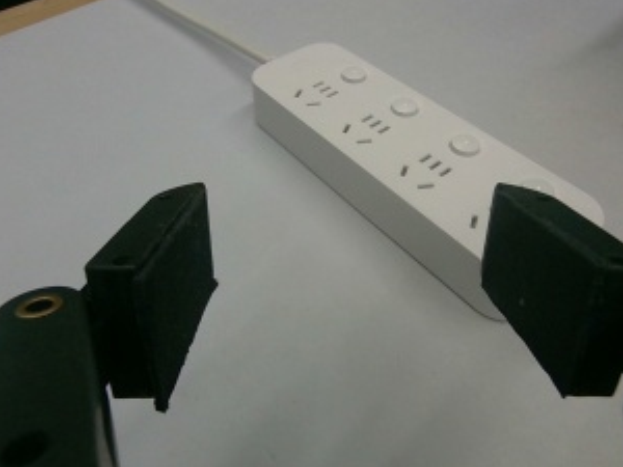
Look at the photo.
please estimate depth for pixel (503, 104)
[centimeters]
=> 30.1 cm
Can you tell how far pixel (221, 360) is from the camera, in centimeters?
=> 19.3 cm
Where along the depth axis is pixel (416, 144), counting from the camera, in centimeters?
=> 23.3 cm
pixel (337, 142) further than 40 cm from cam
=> no
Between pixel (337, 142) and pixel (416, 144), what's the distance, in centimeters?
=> 4.1 cm
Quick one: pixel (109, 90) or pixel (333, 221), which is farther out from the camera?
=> pixel (109, 90)
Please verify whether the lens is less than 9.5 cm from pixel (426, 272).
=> no
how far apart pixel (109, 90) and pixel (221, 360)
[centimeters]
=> 23.5 cm
